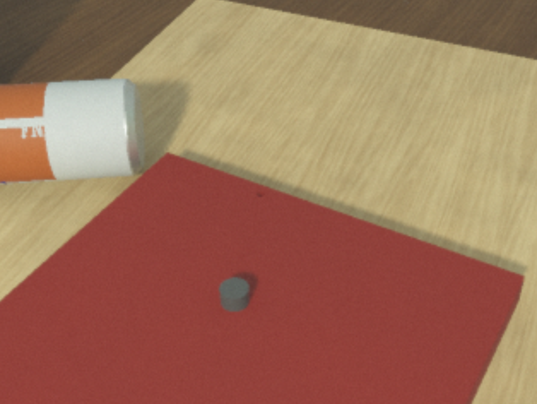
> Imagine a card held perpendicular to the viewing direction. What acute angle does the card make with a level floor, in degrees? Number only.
50
